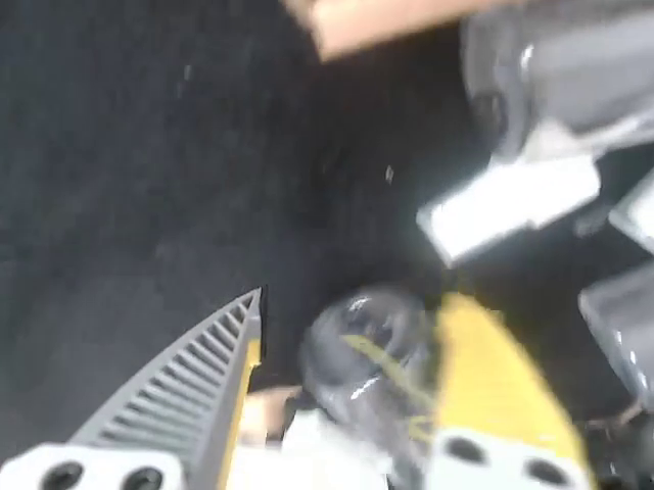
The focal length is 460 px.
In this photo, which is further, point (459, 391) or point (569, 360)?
point (569, 360)

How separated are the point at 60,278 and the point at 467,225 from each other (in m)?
0.131

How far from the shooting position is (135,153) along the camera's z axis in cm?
13.5

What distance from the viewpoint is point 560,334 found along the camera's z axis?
0.557ft

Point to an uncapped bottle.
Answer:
(363, 352)

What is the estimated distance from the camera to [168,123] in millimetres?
131

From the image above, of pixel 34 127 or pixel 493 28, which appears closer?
pixel 493 28

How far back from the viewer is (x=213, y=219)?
0.146 meters

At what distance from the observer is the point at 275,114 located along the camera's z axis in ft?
0.425

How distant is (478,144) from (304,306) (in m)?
0.078

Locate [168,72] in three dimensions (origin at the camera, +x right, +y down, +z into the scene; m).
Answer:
(-0.039, -0.044, 0.124)

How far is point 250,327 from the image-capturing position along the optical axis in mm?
113

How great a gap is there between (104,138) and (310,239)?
0.220 feet

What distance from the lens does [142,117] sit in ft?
0.427

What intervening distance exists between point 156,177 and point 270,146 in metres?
0.035

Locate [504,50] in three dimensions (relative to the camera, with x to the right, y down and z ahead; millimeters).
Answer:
(39, -39, 96)

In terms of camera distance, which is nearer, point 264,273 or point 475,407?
point 475,407

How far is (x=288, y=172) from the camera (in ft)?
0.453
